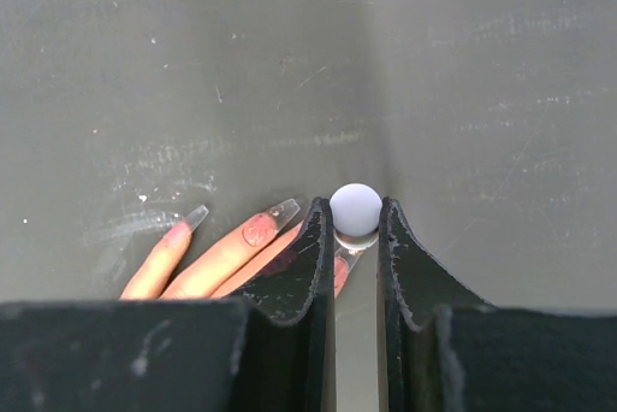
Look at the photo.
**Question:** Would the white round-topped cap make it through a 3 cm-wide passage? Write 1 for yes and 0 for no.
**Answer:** 1

